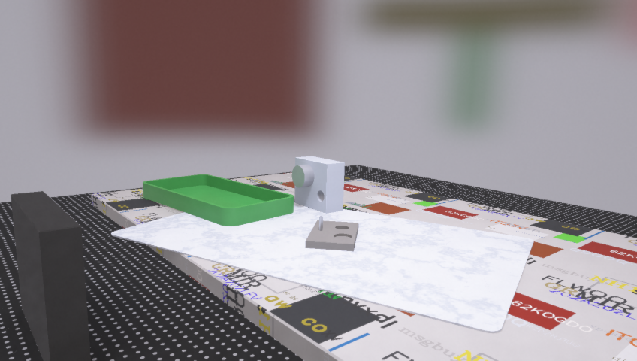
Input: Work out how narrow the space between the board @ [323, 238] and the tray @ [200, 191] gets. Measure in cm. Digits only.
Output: 9.7
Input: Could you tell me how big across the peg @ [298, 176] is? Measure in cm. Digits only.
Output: 4.6
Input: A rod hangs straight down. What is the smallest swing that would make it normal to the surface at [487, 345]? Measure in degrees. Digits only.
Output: 0
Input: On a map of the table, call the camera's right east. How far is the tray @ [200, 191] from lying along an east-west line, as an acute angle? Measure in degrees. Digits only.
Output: 44
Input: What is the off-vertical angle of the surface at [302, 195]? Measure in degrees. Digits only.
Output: 0
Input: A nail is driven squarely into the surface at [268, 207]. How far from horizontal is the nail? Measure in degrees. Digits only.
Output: 0
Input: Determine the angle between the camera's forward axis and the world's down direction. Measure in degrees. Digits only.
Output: 80
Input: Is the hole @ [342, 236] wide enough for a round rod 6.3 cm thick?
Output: no
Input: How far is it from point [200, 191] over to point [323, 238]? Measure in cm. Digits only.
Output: 45.1
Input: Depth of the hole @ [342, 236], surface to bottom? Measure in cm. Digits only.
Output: 0.4
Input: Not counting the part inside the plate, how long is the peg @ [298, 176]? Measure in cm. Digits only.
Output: 2.4
